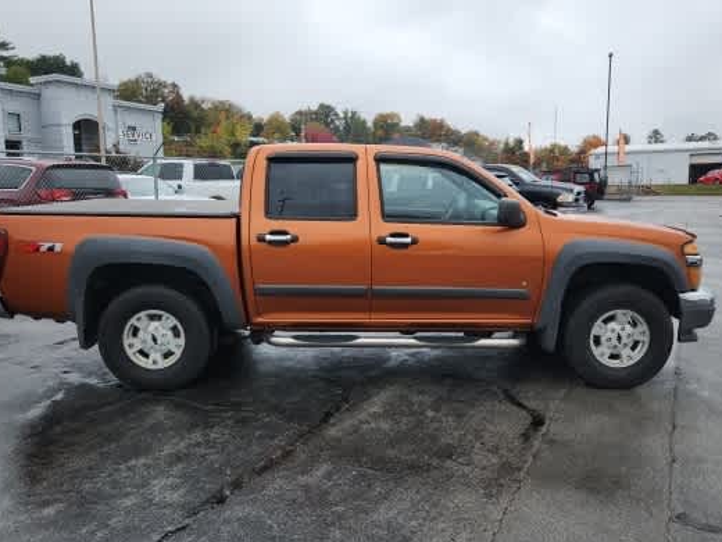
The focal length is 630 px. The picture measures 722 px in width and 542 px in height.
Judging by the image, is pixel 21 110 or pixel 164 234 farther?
pixel 21 110

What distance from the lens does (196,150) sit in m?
56.7

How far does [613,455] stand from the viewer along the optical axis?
3802 mm

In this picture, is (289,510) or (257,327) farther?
(257,327)

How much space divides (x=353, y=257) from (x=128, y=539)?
2.40 m

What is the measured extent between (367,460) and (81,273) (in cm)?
256

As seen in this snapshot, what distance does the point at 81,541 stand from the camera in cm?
295

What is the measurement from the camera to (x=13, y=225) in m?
4.80

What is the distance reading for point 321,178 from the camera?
189 inches

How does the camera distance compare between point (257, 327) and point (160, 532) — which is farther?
point (257, 327)

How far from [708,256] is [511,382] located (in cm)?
915

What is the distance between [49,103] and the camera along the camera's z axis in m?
40.3

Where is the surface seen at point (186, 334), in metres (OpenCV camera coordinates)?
(-1.33, 0.48, 4.82)

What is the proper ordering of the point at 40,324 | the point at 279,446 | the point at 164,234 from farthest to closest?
the point at 40,324 → the point at 164,234 → the point at 279,446

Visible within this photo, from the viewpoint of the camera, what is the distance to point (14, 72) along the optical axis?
6296 cm

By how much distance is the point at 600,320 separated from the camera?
489 centimetres

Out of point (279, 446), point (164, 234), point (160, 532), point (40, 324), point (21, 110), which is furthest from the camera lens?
point (21, 110)

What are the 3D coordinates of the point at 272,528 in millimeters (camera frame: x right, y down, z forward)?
(-423, 1237, 3040)

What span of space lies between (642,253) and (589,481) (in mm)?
2010

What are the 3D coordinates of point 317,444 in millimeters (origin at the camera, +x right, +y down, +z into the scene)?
(-274, 1086, 3970)

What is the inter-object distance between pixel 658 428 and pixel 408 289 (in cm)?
193

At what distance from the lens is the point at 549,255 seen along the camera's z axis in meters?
4.72

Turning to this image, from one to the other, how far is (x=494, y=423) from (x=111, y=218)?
125 inches
